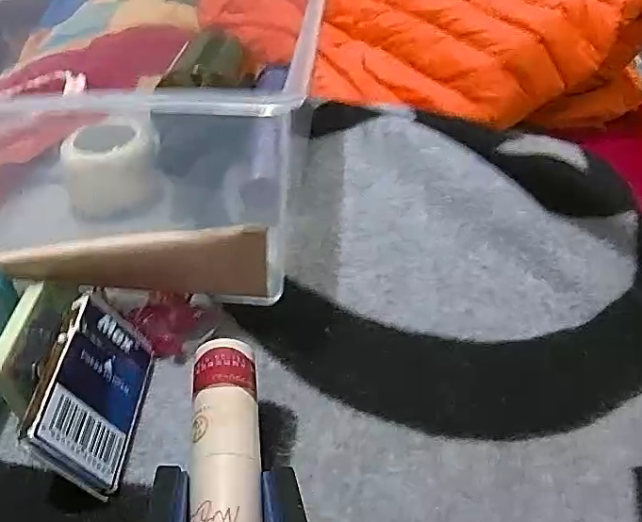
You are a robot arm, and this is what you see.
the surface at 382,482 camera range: 5.6 in.
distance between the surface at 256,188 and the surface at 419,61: 14.0 in.
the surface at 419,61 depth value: 18.3 in.
